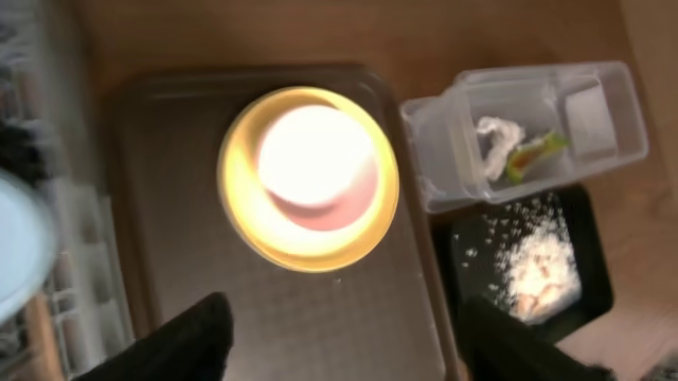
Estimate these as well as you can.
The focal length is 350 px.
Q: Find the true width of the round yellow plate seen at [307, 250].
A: 0.184 meters
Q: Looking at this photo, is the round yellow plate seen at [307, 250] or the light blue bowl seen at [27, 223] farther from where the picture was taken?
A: the round yellow plate
